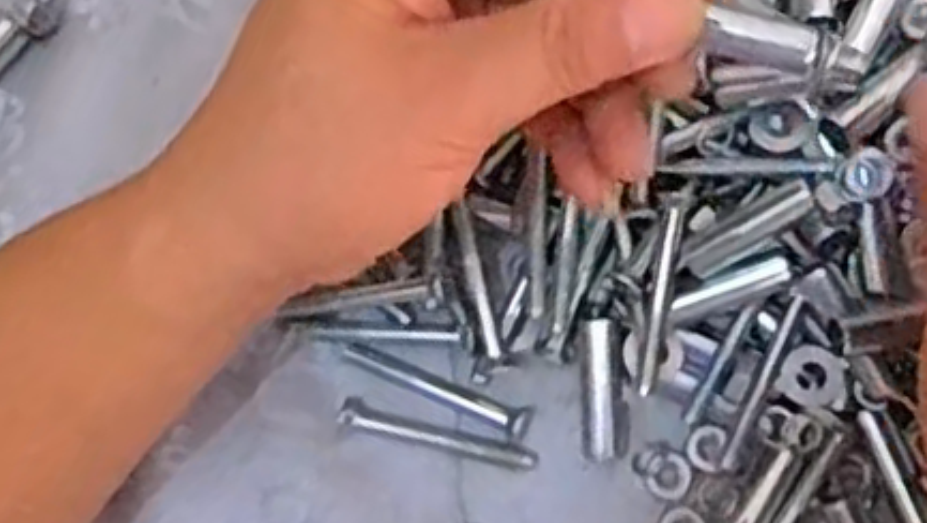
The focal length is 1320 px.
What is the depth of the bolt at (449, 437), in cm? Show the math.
Edge pixels: (340, 410), (537, 464)
True size ≈ 5.7 cm
Apparent size = √((537 − 340)² + (464 − 410)²) = 204 px
Depth = focal length × true size / apparent size = 1320 × 5.7 / 204 = 36.9 cm
